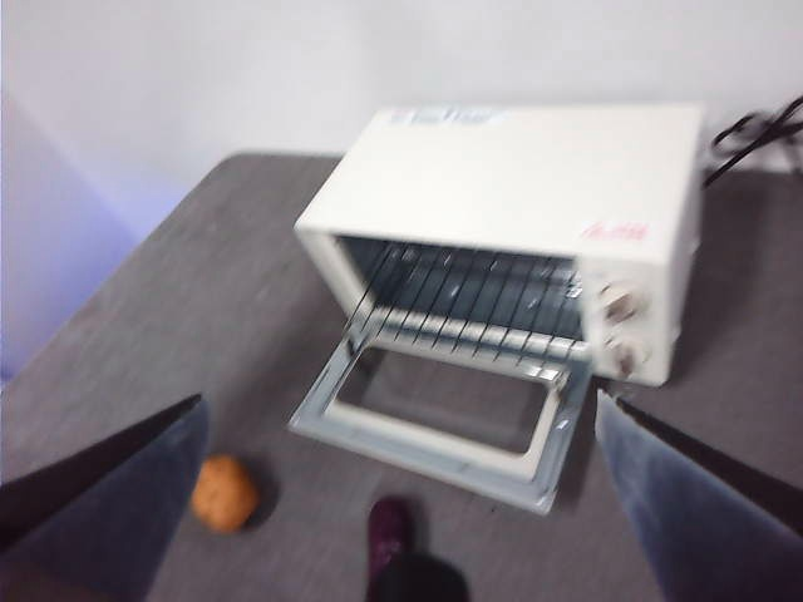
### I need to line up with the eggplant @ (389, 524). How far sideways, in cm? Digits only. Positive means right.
-1.9

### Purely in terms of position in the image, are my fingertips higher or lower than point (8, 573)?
higher

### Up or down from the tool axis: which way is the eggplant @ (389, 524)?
down

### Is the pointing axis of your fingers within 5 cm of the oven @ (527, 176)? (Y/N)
N

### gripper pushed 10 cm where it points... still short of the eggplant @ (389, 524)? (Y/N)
Y

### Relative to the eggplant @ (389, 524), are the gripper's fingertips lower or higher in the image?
higher

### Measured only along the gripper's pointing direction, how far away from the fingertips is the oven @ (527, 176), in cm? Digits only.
41.6

